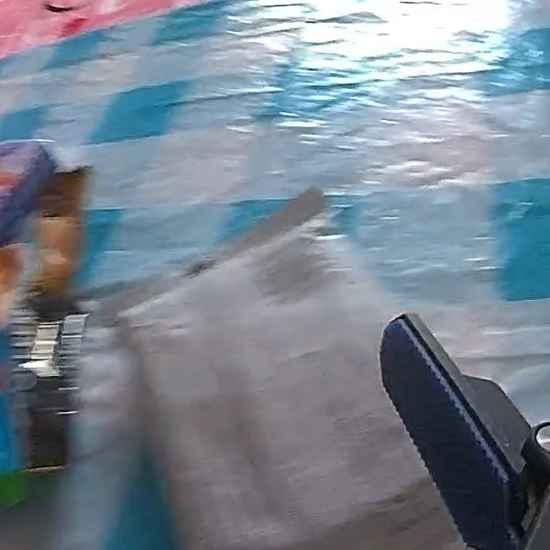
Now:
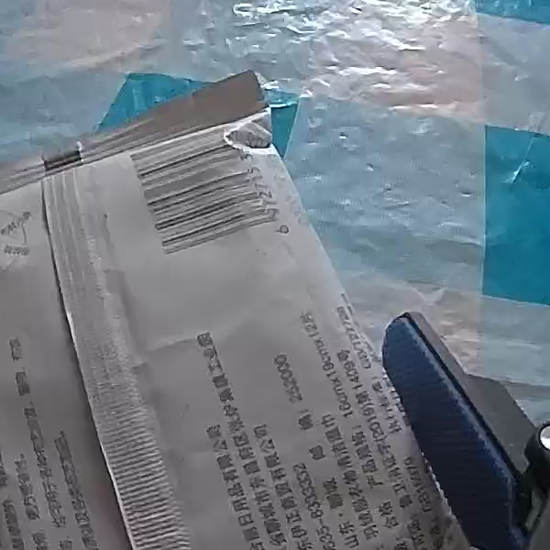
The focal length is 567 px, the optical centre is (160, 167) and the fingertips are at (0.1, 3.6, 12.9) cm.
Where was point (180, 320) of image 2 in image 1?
[291, 347]
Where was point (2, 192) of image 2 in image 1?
[159, 295]
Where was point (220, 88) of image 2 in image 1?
[298, 201]
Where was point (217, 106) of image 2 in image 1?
[297, 214]
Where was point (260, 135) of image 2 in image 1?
[329, 226]
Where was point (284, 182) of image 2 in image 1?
[350, 254]
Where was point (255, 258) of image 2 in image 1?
[335, 301]
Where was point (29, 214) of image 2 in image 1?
[181, 304]
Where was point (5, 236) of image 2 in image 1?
[167, 319]
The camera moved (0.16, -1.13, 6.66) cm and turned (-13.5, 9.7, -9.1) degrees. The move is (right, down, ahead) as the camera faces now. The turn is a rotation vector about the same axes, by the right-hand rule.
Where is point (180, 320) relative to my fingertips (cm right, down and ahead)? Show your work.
Same point in image 1: (291, 347)
Lens distortion: too large to triangulate
Estimated depth ≈ 10.3 cm
Right of the camera = (x - centre x) * depth / focal length = (180 - 160) * 10.3 / 567 = 0.4 cm
Down from the camera = (y - centre y) * depth / focal length = (320 - 167) * 10.3 / 567 = 2.8 cm
From the fingertips = (right, down, depth) - fingertips = (0.4, 2.8, 10.3) - (0.1, 3.6, 12.9) = (0.3, -0.8, -2.6) cm
Would the fingertips close on that exact spot? maybe
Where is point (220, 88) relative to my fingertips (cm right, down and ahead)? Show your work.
Same point in image 1: (298, 201)
Lens distortion: too large to triangulate
Estimated depth ≈ 14.8 cm
Right of the camera = (x - centre x) * depth / focal length = (220 - 160) * 14.8 / 567 = 1.6 cm
Down from the camera = (y - centre y) * depth / focal length = (88 - 167) * 14.8 / 567 = -2.1 cm
From the fingertips = (right, down, depth) - fingertips = (1.6, -2.1, 14.8) - (0.1, 3.6, 12.9) = (1.5, -5.7, 1.9) cm
Would the fingertips close on that exact spot? no
